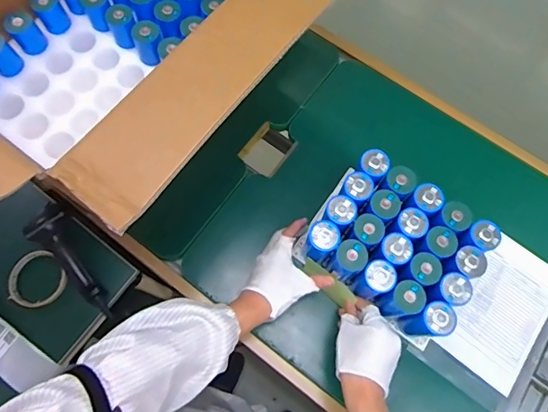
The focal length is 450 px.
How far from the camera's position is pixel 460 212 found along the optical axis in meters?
0.60

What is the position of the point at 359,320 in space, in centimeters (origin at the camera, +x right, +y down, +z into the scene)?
(11.4, 15.0, 62.5)

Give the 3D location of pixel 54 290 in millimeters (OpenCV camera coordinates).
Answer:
(-351, 131, 758)

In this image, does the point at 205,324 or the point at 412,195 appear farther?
the point at 412,195

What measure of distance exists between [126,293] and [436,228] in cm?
52.7

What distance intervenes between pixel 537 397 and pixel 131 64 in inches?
47.88

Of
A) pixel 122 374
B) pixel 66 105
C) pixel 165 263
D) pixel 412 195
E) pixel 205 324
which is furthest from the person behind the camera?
pixel 165 263

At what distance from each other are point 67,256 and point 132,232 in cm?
10.1

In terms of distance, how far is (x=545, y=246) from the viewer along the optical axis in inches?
30.62

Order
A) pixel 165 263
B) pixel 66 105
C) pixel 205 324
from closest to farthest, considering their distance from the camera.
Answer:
pixel 205 324 < pixel 66 105 < pixel 165 263

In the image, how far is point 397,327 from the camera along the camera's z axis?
689 mm

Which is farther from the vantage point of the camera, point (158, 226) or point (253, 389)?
point (253, 389)

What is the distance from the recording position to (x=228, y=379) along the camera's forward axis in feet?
4.71

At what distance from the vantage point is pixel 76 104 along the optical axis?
2.234 ft

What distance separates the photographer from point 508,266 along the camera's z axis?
733 mm

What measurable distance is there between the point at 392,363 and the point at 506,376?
209 millimetres

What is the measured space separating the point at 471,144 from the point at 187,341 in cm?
63.1

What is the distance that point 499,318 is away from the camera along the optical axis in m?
0.71

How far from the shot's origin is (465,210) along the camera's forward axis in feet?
1.99

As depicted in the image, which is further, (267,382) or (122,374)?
(267,382)

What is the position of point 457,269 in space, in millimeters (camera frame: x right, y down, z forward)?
(234, 78, 584)

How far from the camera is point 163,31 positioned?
65.4 cm

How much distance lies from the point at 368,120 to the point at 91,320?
603mm
